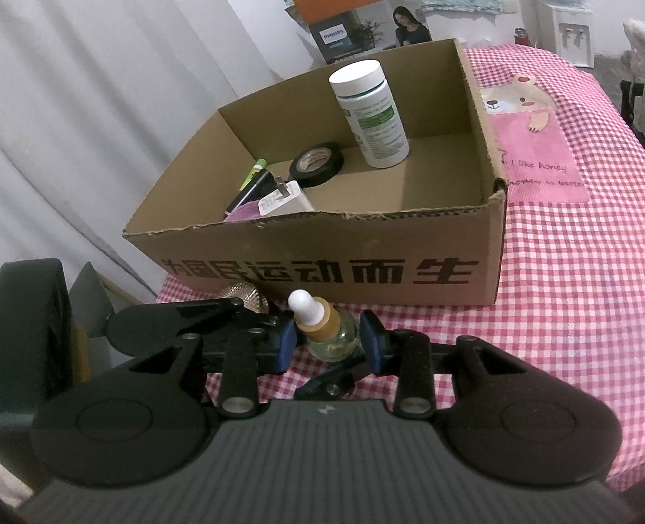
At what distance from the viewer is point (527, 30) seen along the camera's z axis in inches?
42.41

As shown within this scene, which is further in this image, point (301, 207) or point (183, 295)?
point (183, 295)

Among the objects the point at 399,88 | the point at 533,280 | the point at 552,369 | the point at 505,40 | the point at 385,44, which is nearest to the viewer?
the point at 552,369

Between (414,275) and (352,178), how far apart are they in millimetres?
187

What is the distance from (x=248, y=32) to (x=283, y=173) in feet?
4.135

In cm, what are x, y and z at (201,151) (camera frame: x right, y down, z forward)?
(-15.8, -12.2, 34.3)

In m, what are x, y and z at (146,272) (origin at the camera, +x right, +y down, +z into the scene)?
(-0.743, 0.097, 1.079)

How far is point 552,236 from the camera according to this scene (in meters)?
0.196

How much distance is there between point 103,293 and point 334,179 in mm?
670

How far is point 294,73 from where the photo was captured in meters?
1.503

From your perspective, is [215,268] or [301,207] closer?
[215,268]

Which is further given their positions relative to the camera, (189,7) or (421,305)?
(189,7)

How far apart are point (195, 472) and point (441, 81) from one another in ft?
1.115

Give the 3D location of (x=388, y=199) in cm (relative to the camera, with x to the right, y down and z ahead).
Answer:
(6.1, -4.9, 29.2)

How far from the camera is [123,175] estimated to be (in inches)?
39.40

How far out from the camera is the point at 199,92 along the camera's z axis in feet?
4.080

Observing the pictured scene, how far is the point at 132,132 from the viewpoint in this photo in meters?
1.000

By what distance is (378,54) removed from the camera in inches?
10.32

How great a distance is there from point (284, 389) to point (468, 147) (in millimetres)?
297

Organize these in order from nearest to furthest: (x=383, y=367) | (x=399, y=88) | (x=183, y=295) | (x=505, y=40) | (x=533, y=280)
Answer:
1. (x=383, y=367)
2. (x=533, y=280)
3. (x=399, y=88)
4. (x=183, y=295)
5. (x=505, y=40)

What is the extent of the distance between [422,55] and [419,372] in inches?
11.62

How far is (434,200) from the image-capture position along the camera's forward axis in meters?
0.268

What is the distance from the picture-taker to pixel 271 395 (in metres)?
0.218
